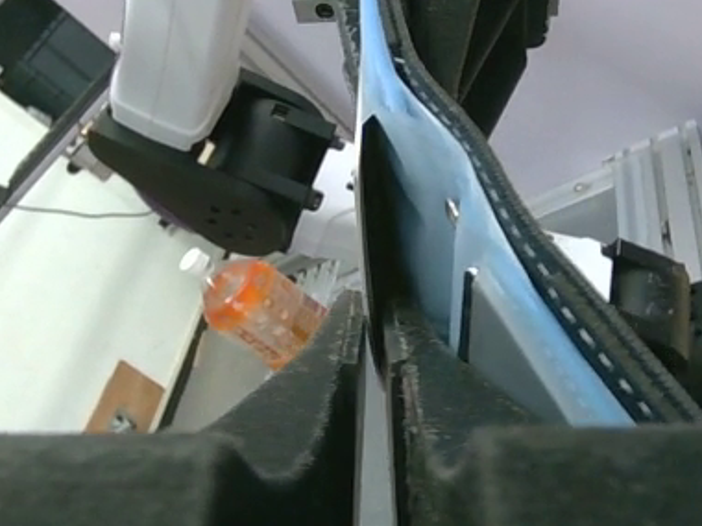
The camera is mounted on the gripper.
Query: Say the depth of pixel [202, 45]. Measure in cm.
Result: 34.5 cm
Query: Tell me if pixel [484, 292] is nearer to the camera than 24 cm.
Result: yep
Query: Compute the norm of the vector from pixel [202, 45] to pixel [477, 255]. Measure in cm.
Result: 28.0 cm
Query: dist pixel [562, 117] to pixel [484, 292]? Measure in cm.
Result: 67.6 cm
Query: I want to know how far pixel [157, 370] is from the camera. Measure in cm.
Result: 300.8 cm
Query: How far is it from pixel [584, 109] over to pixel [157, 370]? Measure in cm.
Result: 257.9 cm
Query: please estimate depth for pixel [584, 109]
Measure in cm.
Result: 71.3 cm
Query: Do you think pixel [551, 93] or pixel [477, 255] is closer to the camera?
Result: pixel [477, 255]
